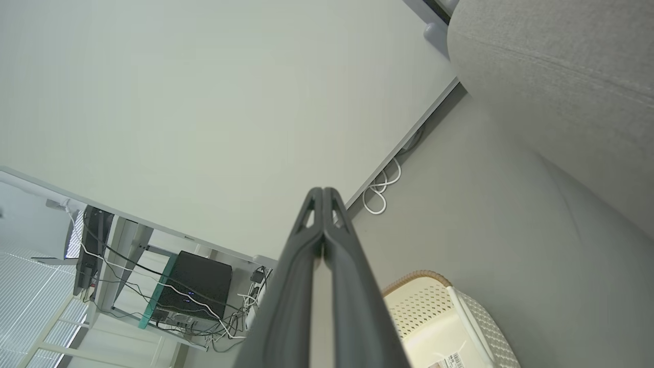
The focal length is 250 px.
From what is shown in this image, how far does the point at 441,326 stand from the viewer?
49.5 cm

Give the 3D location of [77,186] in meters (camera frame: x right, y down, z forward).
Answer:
(-0.773, 0.016, 0.746)

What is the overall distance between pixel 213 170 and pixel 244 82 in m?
0.29

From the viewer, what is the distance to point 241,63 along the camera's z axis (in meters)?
0.61

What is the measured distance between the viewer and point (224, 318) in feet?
5.74

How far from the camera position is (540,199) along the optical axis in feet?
1.50

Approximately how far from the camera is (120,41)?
0.56 m

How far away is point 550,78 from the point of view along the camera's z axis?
0.21 m

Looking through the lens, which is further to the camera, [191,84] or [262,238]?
[262,238]

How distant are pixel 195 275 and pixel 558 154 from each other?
2275 millimetres

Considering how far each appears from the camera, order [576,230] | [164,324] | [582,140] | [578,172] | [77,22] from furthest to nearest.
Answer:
[164,324]
[77,22]
[576,230]
[578,172]
[582,140]

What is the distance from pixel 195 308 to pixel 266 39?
5.940ft

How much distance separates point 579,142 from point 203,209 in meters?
0.91

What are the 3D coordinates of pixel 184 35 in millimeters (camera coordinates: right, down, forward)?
(-326, -340, 565)

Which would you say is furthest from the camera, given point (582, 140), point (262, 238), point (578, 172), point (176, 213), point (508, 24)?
point (262, 238)

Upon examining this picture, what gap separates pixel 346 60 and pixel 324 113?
14.9 cm

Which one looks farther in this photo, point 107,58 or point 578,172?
point 107,58

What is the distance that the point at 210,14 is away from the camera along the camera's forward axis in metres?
0.55

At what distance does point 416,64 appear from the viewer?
661 millimetres

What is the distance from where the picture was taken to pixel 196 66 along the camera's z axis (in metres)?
0.61

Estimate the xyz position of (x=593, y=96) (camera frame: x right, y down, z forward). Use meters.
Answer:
(0.198, -0.062, 0.172)

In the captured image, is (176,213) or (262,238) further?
(262,238)

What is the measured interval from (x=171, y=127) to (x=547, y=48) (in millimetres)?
778
